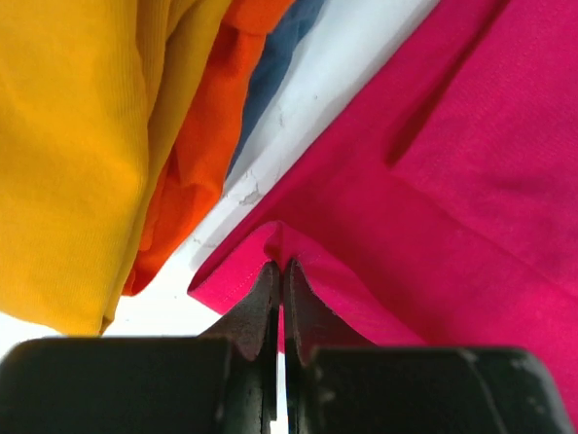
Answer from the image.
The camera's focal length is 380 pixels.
Measured in 3D, the distance from the spot at (x=99, y=20) to the spot at (x=26, y=289) is 83 mm.
From the lens, the spot at (x=368, y=108) is about 170 mm away.
In camera coordinates, the spot at (x=231, y=206) has a depth of 184 mm.
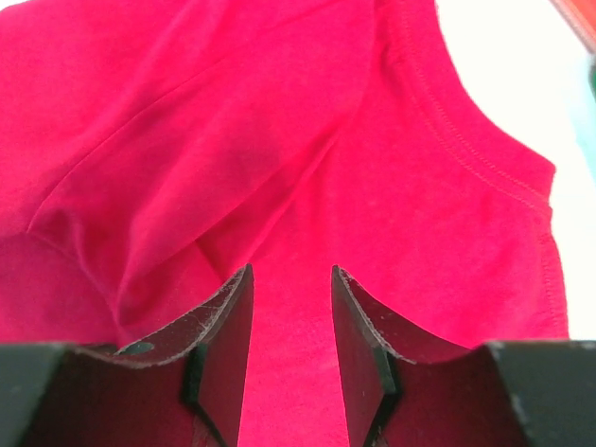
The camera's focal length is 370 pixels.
Measured in 3D, the distance from the spot at (x=309, y=144) to the spot at (x=341, y=296) is 105 mm.
From the lens, the spot at (x=232, y=386) is about 98 mm away.
In camera coordinates, the spot at (x=348, y=74) has a depth of 194 mm.
